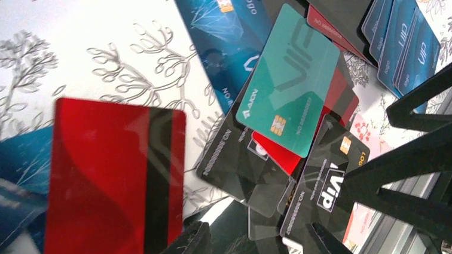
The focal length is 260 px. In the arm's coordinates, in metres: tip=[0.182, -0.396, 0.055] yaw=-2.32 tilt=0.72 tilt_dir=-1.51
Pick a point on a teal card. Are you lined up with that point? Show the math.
Teal card: pixel (283, 101)
Spot straight below the gripper: (211, 213)
Gap right in the image ~ 0.045 m
Gap up in the image ~ 0.063 m
Image right, in the arm's axes = (cos(yaw), sin(yaw)) = (cos(-2.32), sin(-2.32)) = (-0.681, -0.732)
Image up, in the arm's axes = (-sin(yaw), cos(yaw)) = (0.732, -0.681)
Move = gap right * image right + gap up * image up = 0.045 * (-0.681, -0.732) + 0.063 * (0.732, -0.681) = (0.015, -0.076) m
New position = tip + move = (0.182, -0.396) + (0.015, -0.076) = (0.197, -0.472) m
Length of the move = sqrt(0.015**2 + (-0.076)**2) = 0.077 m
Lined up (within 0.02 m)? 0.077 >= 0.02, so no
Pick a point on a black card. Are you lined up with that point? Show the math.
Black card: pixel (321, 203)
Spot straight below the gripper: (211, 213)
Gap right in the image ~ 0.075 m
Gap up in the image ~ -0.001 m
Image right, in the arm's axes = (cos(yaw), sin(yaw)) = (cos(-2.32), sin(-2.32)) = (-0.681, -0.732)
Image up, in the arm's axes = (-sin(yaw), cos(yaw)) = (0.732, -0.681)
Move = gap right * image right + gap up * image up = 0.075 * (-0.681, -0.732) + (-0.001) * (0.732, -0.681) = (-0.052, -0.054) m
New position = tip + move = (0.182, -0.396) + (-0.052, -0.054) = (0.130, -0.450) m
Length of the move = sqrt((-0.052)**2 + (-0.054)**2) = 0.075 m
Lined up (within 0.02 m)? 0.075 >= 0.02, so no
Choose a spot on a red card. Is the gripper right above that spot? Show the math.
Red card: pixel (113, 216)
Spot straight below the gripper: (211, 213)
Gap right in the image ~ -0.046 m
Gap up in the image ~ 0.004 m
Image right, in the arm's axes = (cos(yaw), sin(yaw)) = (cos(-2.32), sin(-2.32)) = (-0.681, -0.732)
Image up, in the arm's axes = (-sin(yaw), cos(yaw)) = (0.732, -0.681)
Move = gap right * image right + gap up * image up = -0.046 * (-0.681, -0.732) + 0.004 * (0.732, -0.681) = (0.034, 0.031) m
New position = tip + move = (0.182, -0.396) + (0.034, 0.031) = (0.216, -0.365) m
Length of the move = sqrt(0.034**2 + 0.031**2) = 0.046 m
Lined up (within 0.02 m)? 0.046 >= 0.02, so no
